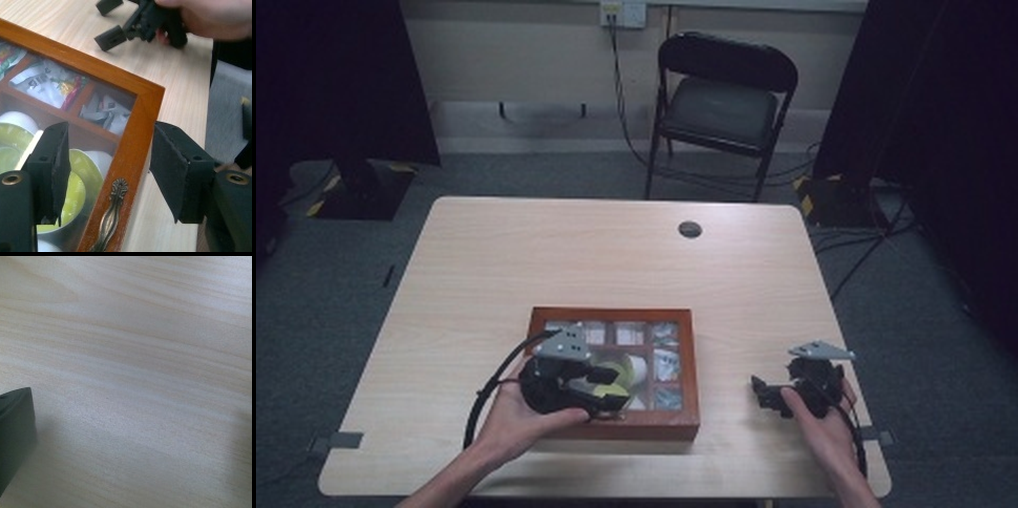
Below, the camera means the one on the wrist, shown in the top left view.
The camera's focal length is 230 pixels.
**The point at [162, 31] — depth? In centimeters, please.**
36.6cm

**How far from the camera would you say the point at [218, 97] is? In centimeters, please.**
149.2cm

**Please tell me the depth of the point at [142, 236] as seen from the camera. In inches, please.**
7.8in

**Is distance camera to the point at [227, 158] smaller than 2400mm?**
yep

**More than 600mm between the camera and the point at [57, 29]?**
nope

